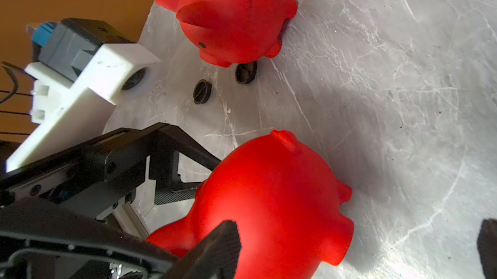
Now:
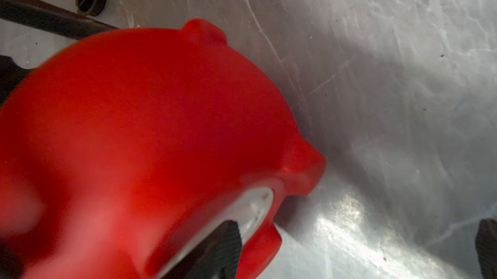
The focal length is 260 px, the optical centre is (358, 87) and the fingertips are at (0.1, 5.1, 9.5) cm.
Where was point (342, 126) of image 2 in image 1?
[347, 171]
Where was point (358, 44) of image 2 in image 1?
[356, 121]
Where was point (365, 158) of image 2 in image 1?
[361, 190]
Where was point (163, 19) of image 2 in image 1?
[245, 106]
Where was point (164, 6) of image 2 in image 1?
[246, 98]
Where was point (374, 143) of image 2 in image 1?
[365, 181]
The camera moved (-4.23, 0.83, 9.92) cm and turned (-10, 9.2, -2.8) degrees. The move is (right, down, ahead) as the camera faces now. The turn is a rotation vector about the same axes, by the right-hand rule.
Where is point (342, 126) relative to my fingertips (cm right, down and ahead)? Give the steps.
Match in image 1: (347, 171)
Lens distortion: small
Without the rotation = (347, 171) rotated by (10, -9.2, 2.8) degrees = (303, 123)
Shift in x = 303 - 342 = -39 px
Pixels from centre = 303 - 358 = -55 px
Depth = (focal length · move right - pixels from centre · move ahead) / shift = (260 · (-4.23) - (-55) · 9.92) / (-39) = (-1099.8 - (-545.6)) / (-39) = -554.2 / (-39) = 14.2 cm
Right of the camera = (x - centre x) · depth / focal length = (342 - 358) · 14.2 / 260 = -0.9 cm
Down from the camera = (y - centre y) · depth / focal length = (126 - 87) · 14.2 / 260 = 2.1 cm
Offset = (right, down, depth) - fingertips = (-0.9, 2.1, 14.2) - (0.1, 5.1, 9.5) = (-1.0, -3.0, 4.7) cm
Would closing now pinch that exact spot? no
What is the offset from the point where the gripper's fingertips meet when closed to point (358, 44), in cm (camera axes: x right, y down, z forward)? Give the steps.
Match in image 1: (356, 121)
Lens distortion: small
Without the rotation = (356, 121) rotated by (10, -9.2, 2.8) degrees = (313, 74)
Shift in x = 313 - 358 = -45 px
Pixels from centre = 313 - 358 = -45 px
Depth = (focal length · move right - pixels from centre · move ahead) / shift = (260 · (-4.23) - (-45) · 9.92) / (-45) = (-1099.8 - (-446.4)) / (-45) = -653.4 / (-45) = 14.5 cm
Right of the camera ≈ 0.0 cm
Down from the camera ≈ -2.2 cm
Offset = (right, down, depth) - fingertips = (0.0, -2.2, 14.5) - (0.1, 5.1, 9.5) = (-0.1, -7.3, 5.0) cm
Would closing now pinch that exact spot? no
